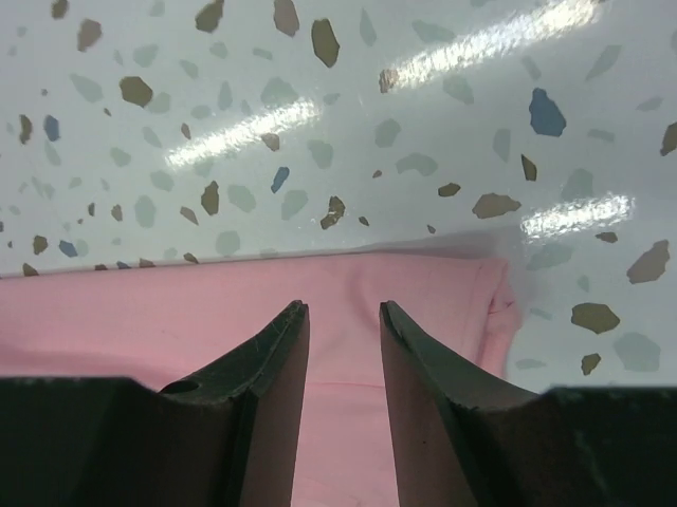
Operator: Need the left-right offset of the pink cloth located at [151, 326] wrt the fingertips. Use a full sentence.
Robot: Taken left-right from the claw, the pink cloth is located 13.3cm to the left.
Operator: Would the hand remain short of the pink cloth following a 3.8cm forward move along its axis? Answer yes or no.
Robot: Yes.
